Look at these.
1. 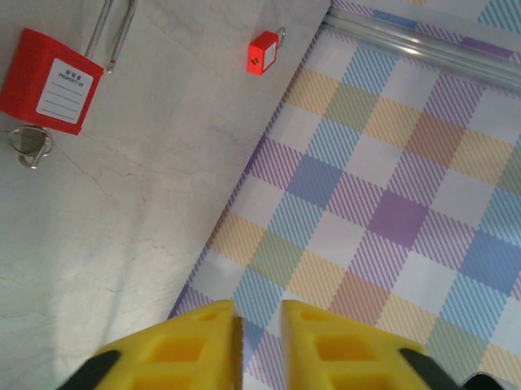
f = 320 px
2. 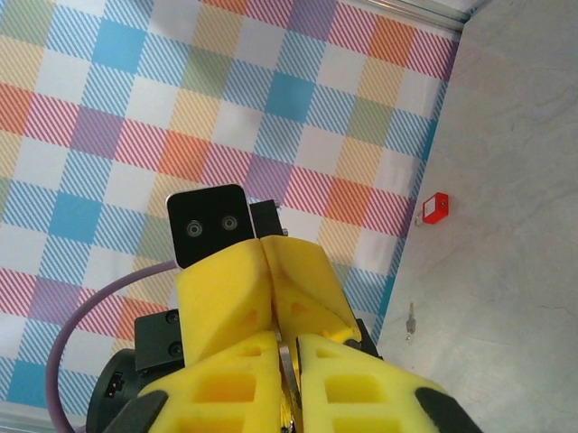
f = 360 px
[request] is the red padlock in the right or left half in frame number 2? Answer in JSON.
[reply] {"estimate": "right"}
